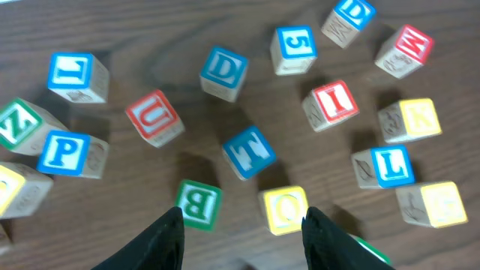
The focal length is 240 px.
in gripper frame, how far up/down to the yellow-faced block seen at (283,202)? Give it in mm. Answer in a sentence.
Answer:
Go 45 mm down.
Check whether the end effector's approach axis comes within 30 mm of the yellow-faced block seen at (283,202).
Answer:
no
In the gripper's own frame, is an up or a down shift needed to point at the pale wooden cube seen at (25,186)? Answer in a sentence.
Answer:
The gripper should go down.
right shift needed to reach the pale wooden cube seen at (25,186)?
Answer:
no
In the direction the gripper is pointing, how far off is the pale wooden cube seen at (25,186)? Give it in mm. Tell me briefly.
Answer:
62 mm forward.
